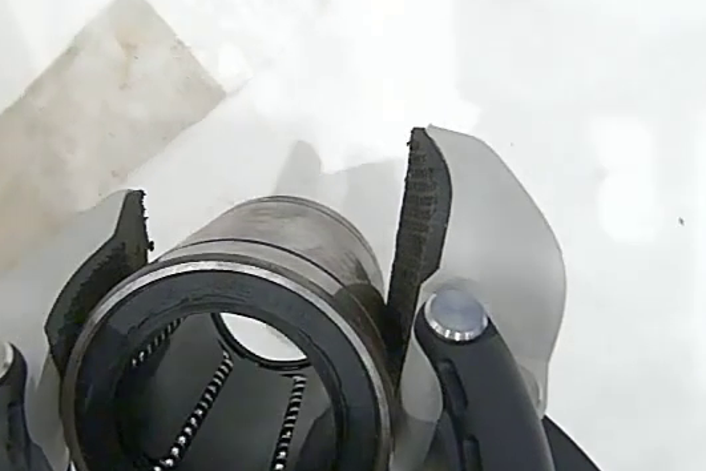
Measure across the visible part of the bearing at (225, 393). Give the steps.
Actual size ≈ 4.9 cm
Endpoints: (61, 417), (388, 370)
Size in the image = sqrt((388 - 61)^2 + (417 - 370)^2) = 330 px
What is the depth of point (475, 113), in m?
0.166
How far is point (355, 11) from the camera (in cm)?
17.5
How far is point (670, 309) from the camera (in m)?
0.155
